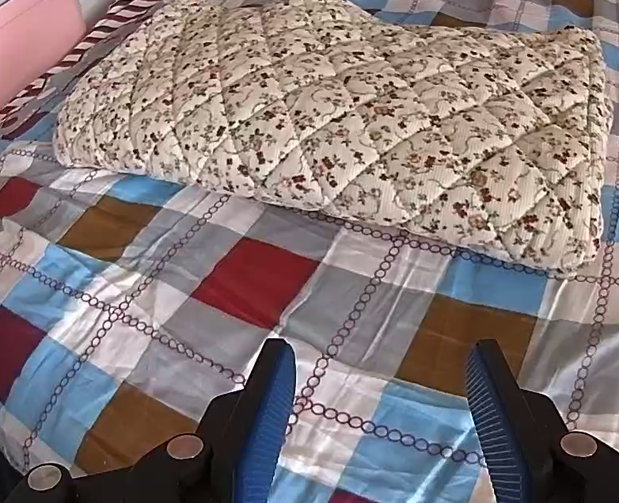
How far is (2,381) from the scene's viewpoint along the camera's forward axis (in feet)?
1.043

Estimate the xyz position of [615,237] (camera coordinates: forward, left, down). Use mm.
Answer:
(325, -235, -9)

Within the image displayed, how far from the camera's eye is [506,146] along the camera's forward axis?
306mm

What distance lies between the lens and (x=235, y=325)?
32.9 centimetres

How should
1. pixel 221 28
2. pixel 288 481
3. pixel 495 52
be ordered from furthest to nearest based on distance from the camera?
pixel 221 28 > pixel 495 52 > pixel 288 481

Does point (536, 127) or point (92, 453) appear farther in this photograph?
point (536, 127)

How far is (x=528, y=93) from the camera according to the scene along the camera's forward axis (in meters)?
0.344

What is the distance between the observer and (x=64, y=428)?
0.289 metres

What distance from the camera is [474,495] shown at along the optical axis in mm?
230

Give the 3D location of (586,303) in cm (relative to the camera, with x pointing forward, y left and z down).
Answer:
(29.6, -18.8, 3.8)

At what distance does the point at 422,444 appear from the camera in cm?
25.5

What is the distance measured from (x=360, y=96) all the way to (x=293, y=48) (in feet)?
0.306

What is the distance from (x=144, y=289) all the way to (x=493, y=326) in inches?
10.00

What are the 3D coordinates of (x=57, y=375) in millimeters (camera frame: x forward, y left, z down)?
(317, 187, 90)

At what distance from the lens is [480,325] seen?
0.992 ft

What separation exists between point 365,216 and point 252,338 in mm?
111

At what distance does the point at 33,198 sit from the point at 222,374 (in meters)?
0.309

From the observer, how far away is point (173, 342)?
1.066ft

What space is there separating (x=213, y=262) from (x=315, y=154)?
0.116 meters

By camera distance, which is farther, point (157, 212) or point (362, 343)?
point (157, 212)

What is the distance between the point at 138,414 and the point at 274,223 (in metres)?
0.183

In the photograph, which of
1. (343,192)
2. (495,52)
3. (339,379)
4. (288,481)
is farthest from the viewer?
(495,52)
